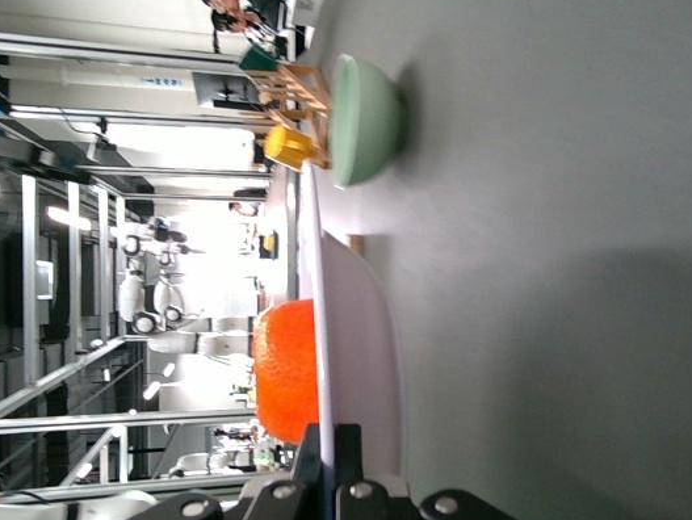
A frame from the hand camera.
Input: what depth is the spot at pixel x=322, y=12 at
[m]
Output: 1.092
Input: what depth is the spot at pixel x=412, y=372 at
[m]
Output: 0.470
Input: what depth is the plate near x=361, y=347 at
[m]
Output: 0.171
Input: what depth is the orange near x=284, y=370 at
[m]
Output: 0.197
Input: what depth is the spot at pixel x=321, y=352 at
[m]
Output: 0.156
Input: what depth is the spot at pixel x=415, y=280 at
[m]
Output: 0.470
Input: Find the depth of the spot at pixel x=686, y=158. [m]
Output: 0.180
